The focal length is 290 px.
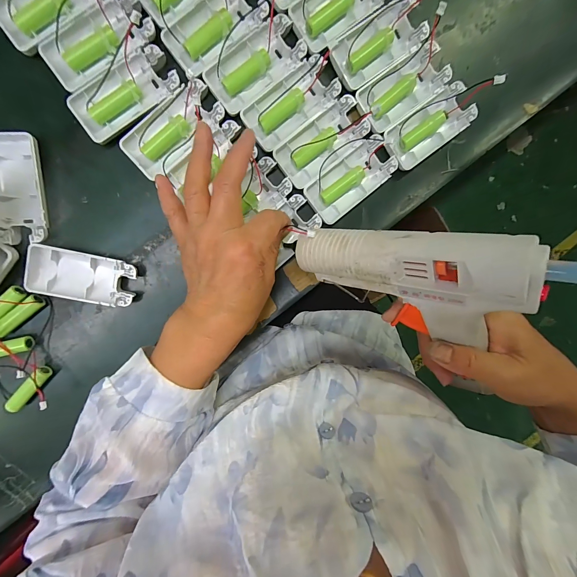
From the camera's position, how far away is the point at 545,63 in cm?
30.6

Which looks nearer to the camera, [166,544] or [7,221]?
[166,544]

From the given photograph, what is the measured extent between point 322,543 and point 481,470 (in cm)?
11.8

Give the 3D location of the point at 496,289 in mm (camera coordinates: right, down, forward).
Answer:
(118, 0, 167)

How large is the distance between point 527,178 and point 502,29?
0.956 m

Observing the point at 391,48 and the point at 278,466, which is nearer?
the point at 278,466

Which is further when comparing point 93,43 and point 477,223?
point 477,223

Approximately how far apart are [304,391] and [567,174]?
4.252ft

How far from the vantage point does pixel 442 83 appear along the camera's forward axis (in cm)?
28.7

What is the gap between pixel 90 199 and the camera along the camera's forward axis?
0.930ft

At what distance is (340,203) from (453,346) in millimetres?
167

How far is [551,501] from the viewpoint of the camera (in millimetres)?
183

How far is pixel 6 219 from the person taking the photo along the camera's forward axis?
10.73 inches

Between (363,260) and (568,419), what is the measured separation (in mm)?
211

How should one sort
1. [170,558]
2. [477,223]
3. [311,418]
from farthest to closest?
[477,223]
[311,418]
[170,558]

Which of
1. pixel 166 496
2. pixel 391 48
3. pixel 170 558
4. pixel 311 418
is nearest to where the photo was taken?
pixel 170 558

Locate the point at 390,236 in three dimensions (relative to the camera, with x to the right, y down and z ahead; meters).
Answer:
(0.073, -0.037, 0.210)

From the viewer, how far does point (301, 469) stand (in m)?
0.207

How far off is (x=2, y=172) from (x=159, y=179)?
156 millimetres

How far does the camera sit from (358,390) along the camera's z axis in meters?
0.251

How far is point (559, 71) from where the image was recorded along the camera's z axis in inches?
12.00

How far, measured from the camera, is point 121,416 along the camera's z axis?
0.770 feet

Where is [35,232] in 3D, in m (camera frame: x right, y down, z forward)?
(-0.232, -0.051, 0.269)
